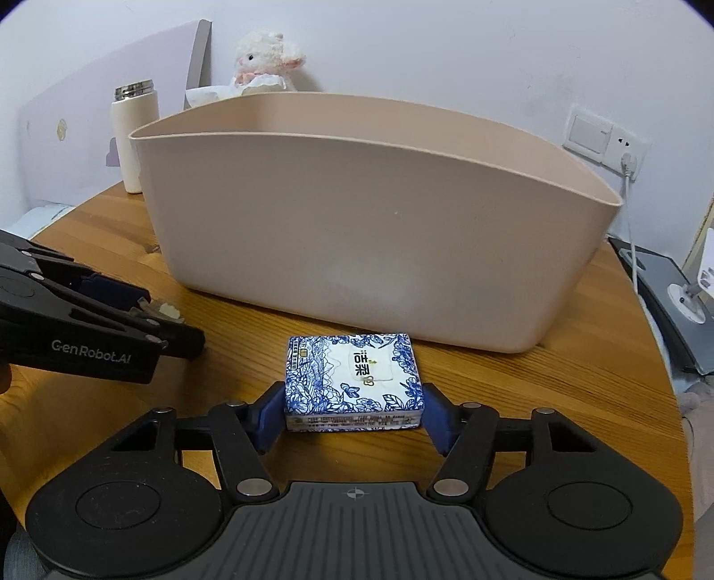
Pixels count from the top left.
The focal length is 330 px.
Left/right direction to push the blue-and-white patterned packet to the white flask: left.
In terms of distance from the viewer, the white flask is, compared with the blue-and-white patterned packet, farther.
